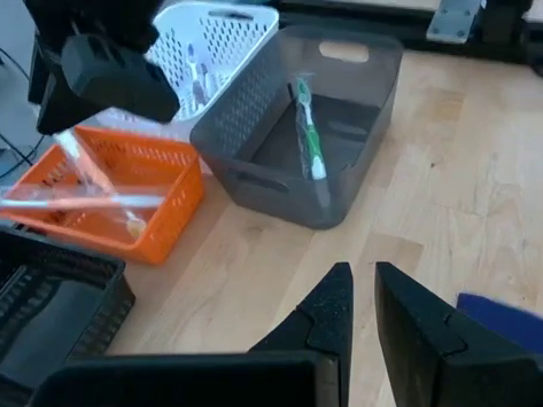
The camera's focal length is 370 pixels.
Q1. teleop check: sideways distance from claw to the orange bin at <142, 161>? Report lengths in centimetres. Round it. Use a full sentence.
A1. Measured sideways from the fingers, the position of the orange bin at <142, 161> is 19 centimeters to the left.

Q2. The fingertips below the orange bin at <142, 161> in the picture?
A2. Yes.

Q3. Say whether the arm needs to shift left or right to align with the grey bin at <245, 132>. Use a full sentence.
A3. With respect to the fingers, the grey bin at <245, 132> is located on the left.

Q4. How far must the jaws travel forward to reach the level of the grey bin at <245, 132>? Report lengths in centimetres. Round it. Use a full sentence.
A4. For the fingertips to be even with the grey bin at <245, 132>, the arm must advance 29 centimeters.

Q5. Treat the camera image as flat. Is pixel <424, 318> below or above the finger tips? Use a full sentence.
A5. Pixel <424, 318> appears below the finger tips in the camera image.

